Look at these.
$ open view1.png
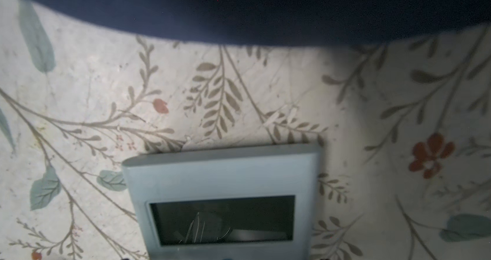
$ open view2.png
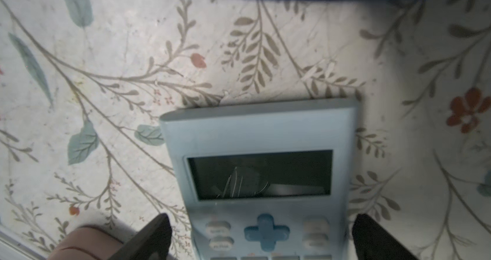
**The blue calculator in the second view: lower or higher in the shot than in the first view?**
Higher.

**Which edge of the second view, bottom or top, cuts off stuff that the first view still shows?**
Top.

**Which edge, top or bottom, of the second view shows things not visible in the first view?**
Bottom.

